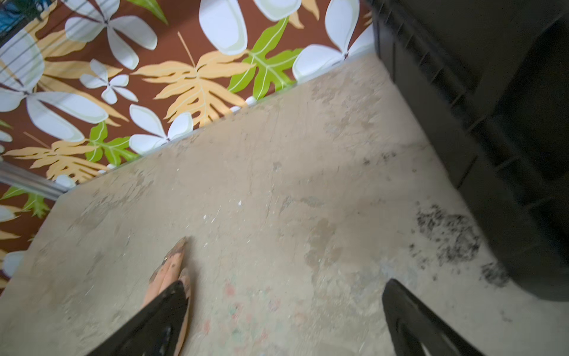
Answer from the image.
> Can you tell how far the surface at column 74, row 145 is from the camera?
approximately 56.1 centimeters
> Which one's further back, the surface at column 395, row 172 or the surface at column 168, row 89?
the surface at column 168, row 89
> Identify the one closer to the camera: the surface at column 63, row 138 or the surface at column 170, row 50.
the surface at column 170, row 50
